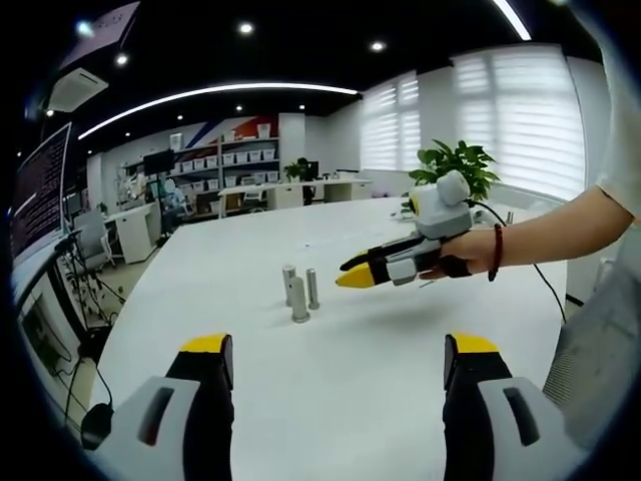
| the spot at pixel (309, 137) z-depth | 206.6 inches |
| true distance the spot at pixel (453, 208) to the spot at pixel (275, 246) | 18.6 inches |
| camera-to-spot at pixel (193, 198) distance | 149.1 inches |
